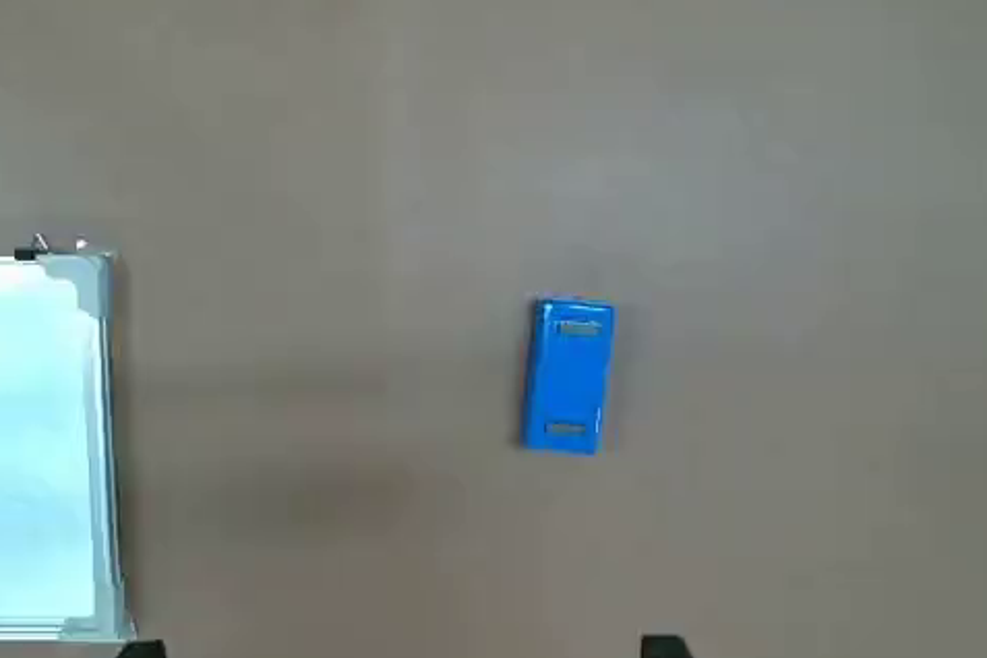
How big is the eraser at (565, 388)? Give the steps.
Actual span ≈ 10.8 cm
Edge pixels: (560, 451), (574, 300)
Span in pixels = √((574 - 560)² + (451 - 300)²) = 152 px
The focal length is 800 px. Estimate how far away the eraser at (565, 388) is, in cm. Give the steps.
Depth = focal length × actual span / span in pixels = 800 × 10.8 / 152 = 56.8 cm
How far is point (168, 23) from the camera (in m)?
0.574
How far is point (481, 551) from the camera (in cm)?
61.8
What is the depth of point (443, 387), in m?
0.604
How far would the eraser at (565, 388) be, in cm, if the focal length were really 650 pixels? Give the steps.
Depth = focal length × actual span / span in pixels = 650 × 10.8 / 152 = 46.2 cm
